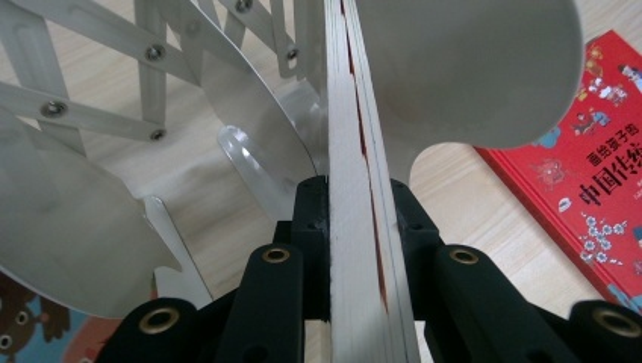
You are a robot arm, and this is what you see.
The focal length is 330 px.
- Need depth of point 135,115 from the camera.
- 0.249 metres.
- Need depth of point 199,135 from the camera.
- 0.245 metres.
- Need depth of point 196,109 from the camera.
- 0.251 metres.
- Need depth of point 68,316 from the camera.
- 0.140 metres.
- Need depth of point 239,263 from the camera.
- 0.219 metres.
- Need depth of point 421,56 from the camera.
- 0.134 metres.
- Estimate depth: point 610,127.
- 0.253 metres.
